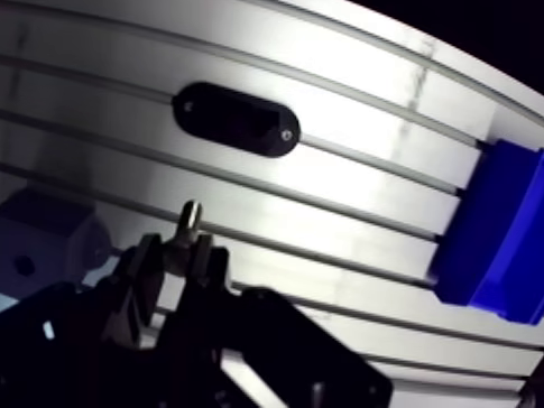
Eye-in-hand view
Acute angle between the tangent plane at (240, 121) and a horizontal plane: 9 deg
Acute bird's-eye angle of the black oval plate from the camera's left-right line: 18 deg
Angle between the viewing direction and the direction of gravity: 19 deg
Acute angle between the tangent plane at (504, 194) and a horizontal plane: 90 deg
